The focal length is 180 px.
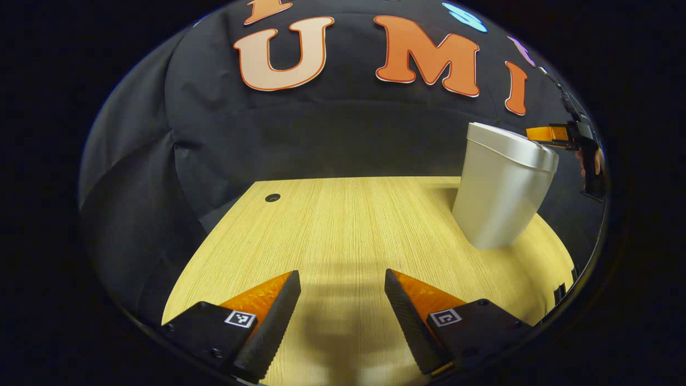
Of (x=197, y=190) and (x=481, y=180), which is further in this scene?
(x=197, y=190)

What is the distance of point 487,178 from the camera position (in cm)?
26.6

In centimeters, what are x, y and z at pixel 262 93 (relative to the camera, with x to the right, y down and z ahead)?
(-22.7, -32.4, 39.2)

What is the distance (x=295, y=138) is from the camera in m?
0.492

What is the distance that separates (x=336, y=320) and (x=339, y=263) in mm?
114

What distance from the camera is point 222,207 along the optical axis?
534 mm

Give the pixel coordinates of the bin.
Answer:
[500,196]

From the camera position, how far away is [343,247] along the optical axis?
1.029 ft

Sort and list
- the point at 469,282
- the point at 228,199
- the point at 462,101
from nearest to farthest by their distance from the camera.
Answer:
the point at 469,282, the point at 462,101, the point at 228,199

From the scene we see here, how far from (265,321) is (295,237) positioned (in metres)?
0.286

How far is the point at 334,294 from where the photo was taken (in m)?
0.228

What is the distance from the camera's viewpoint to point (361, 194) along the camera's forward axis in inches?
19.30

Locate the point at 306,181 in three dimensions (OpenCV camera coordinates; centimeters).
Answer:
(-12.1, -4.4, 57.1)

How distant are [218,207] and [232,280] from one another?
1.305 ft

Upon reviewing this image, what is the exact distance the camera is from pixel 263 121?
17.70 inches

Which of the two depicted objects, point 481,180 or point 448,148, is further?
point 448,148

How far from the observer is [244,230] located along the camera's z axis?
36.7 centimetres

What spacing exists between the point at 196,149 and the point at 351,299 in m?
0.621
